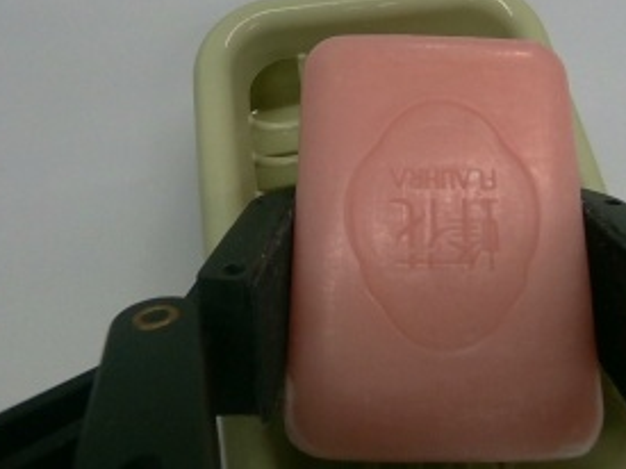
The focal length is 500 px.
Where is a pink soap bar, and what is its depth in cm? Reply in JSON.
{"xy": [442, 372], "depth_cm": 6.9}
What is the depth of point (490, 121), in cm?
7.8
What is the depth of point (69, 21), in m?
0.149
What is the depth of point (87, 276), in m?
0.124
